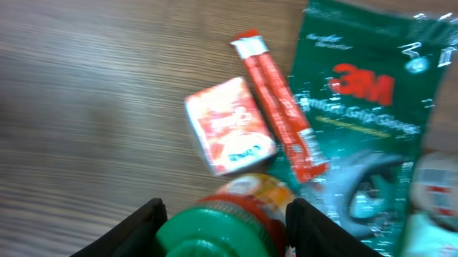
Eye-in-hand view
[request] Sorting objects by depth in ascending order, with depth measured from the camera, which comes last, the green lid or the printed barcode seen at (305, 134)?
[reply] the printed barcode
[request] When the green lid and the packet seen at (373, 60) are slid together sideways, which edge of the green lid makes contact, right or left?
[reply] right
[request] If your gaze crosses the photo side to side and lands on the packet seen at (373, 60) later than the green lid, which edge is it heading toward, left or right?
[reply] right
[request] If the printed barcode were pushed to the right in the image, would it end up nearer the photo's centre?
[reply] no
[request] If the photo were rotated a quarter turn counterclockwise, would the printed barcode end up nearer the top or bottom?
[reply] top
